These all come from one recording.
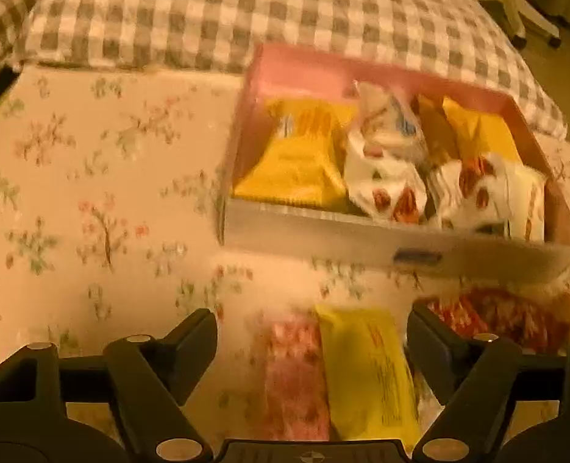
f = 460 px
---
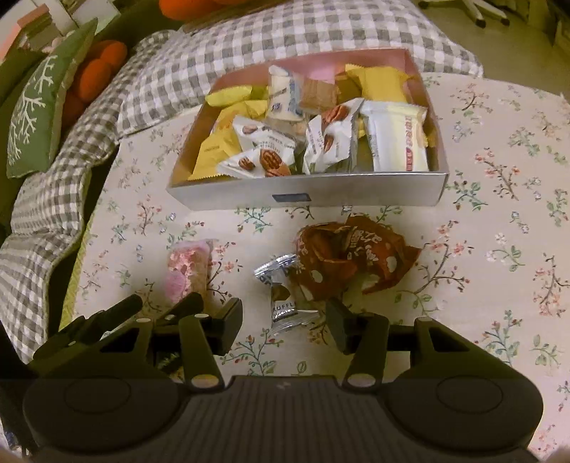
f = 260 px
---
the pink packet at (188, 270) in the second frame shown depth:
22 centimetres
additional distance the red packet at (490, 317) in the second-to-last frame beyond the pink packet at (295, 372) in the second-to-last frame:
3 centimetres
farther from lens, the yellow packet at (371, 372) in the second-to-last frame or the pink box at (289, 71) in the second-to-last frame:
the pink box
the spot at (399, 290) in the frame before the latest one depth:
29 centimetres
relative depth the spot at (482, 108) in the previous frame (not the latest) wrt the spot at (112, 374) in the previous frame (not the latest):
32 centimetres
